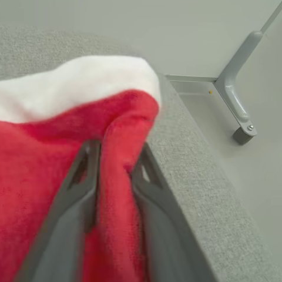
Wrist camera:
Question: Is the spot at (7,126) more distant from the camera than 20 centimetres? Answer yes or no.
Answer: no

Question: Determine the distance from the spot at (7,126) to the spot at (57,34).
Answer: about 13.0 centimetres

Question: Which is nearer to the camera, would you say: the spot at (56,33) or the spot at (251,15)?
Answer: the spot at (56,33)

Question: Give me the depth of the spot at (33,180).
Answer: about 11.9 centimetres

Question: So how far away from us is the spot at (60,154) in this picture?
Answer: about 12.5 centimetres

Question: What depth does the camera see the spot at (57,34) at?
Answer: about 23.0 centimetres

